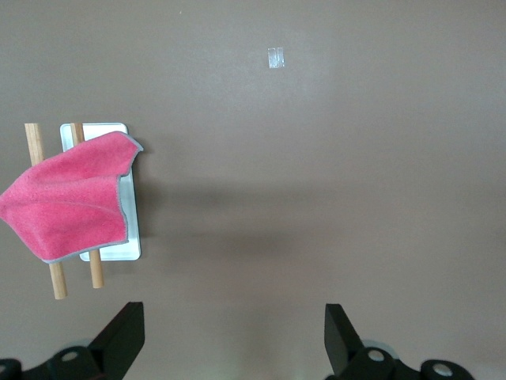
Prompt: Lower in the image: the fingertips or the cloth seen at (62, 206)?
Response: the fingertips

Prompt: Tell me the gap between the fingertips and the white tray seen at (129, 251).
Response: approx. 44.2 cm

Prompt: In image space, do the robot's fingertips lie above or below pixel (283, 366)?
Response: above

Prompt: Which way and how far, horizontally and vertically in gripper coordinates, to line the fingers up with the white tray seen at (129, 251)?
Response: left: 21.7 cm / down: 7.5 cm

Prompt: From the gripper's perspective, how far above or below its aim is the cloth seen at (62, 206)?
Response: up: 2.6 cm

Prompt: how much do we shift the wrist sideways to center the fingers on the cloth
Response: left: 23.9 cm

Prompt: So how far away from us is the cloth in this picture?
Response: approx. 39.2 cm

